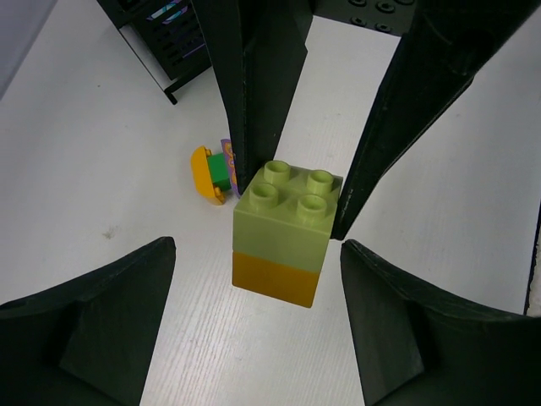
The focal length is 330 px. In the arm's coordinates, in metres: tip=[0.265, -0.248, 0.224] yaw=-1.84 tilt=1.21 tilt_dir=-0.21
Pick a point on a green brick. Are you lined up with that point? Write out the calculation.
Green brick: at (284, 213)
Going straight down, the gripper lands at: (255, 245)
Gap right in the picture ≈ 0.019 m
Gap up in the picture ≈ 0.000 m
Picture right, in the arm's axes = (cos(yaw), sin(yaw)) = (cos(-1.84), sin(-1.84)) = (-0.266, -0.964)
Picture up, in the arm's axes = (-sin(yaw), cos(yaw)) = (0.964, -0.266)
Move = gap right * picture right + gap up * picture up = 0.019 * (-0.266, -0.964) + 0.000 * (0.964, -0.266) = (-0.005, -0.018) m
Target = tip + move = (0.265, -0.248) + (-0.005, -0.018) = (0.260, -0.266) m
Distance to move = sqrt((-0.005)^2 + (-0.018)^2) = 0.019 m
Lined up (within 0.02 m)? 0.019 < 0.02, so yes
